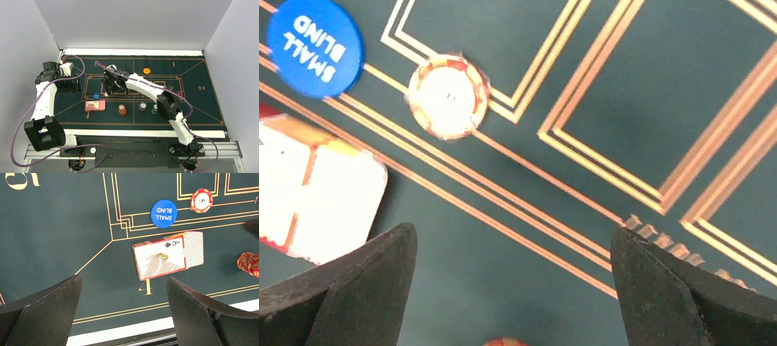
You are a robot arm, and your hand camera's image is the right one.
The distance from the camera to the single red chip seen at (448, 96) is 0.192 m.
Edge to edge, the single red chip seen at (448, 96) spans 0.041 m.
